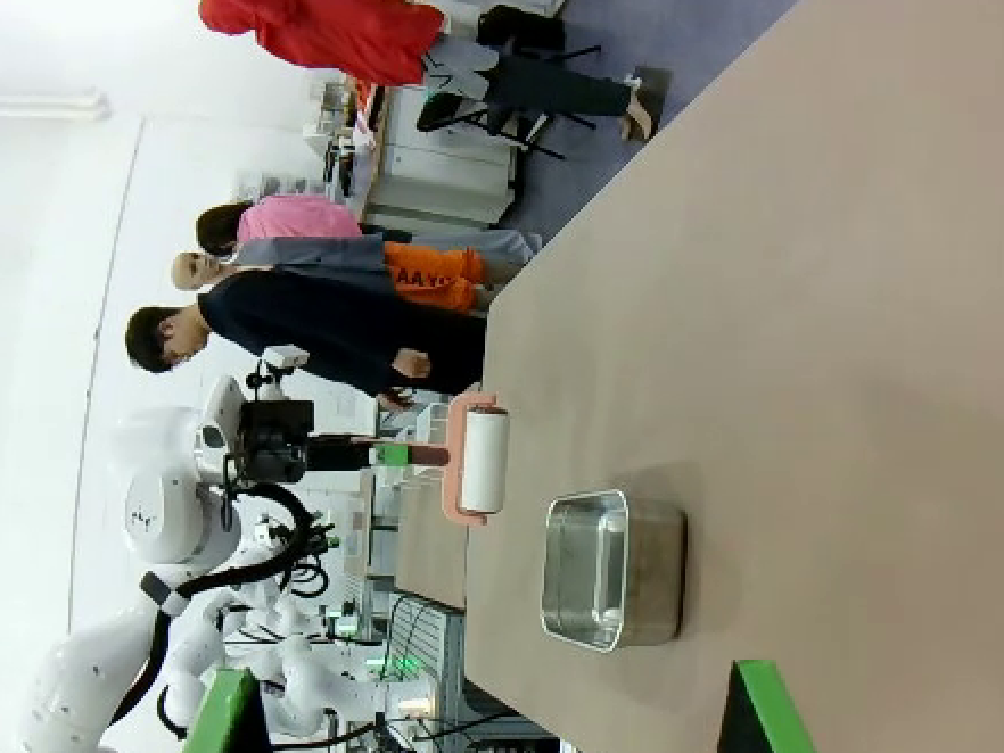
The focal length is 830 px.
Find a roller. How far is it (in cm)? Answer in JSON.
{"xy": [474, 469], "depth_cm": 84.5}
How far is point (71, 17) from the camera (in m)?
3.93
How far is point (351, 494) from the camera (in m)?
4.87
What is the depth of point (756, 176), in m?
0.57
